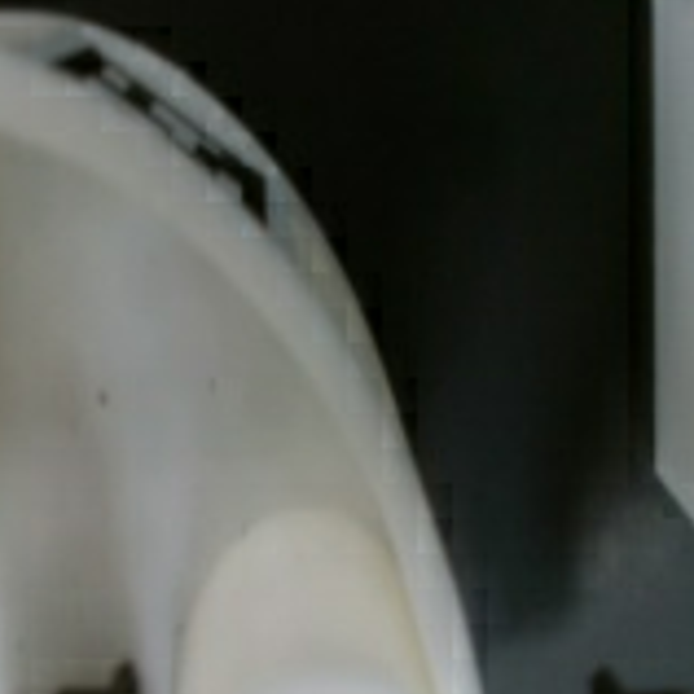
Input: Could you estimate how far point (595, 511) is from the camera?
Output: Roughly 3.8 inches
Input: What distance is point (568, 612) from the camera at?
Output: Roughly 3.9 inches
Input: please estimate depth for point (485, 406)
Output: Roughly 3.6 inches
